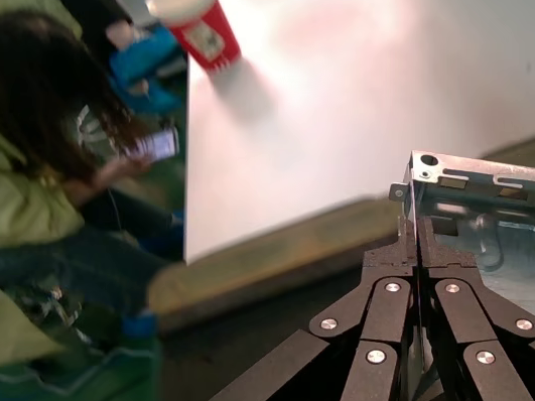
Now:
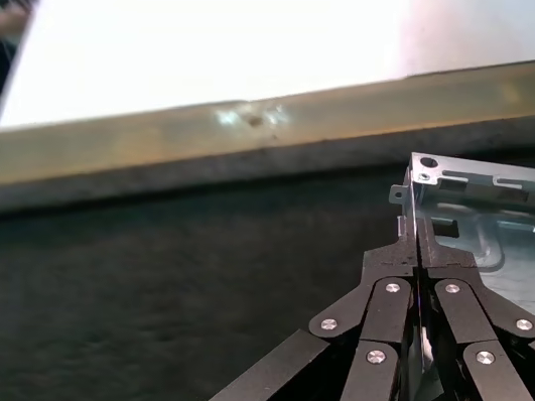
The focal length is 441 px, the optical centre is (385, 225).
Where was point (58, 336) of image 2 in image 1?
hidden
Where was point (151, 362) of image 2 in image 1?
hidden
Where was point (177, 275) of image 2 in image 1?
hidden
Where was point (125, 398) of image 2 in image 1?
out of view
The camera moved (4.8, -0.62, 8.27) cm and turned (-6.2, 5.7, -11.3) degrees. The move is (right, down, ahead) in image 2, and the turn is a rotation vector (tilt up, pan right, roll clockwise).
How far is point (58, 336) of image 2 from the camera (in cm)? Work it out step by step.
Same point in image 1: hidden, so can't triangulate
Estimated depth ≈ 20.8 cm
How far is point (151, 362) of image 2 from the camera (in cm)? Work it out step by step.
Same point in image 1: hidden, so can't triangulate
Estimated depth ≈ 19.9 cm
